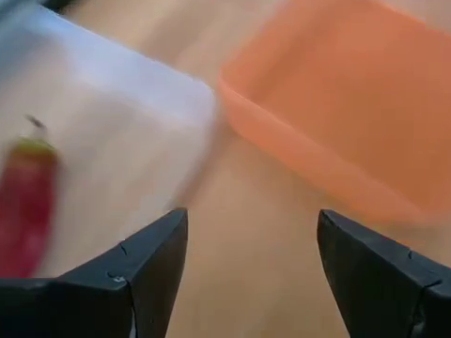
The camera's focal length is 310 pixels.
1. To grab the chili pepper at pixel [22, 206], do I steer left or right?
left
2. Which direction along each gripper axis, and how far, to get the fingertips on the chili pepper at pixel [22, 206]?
6.0 inches left, 1.7 inches down, 3.9 inches forward
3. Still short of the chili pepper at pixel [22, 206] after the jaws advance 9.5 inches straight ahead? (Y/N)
N
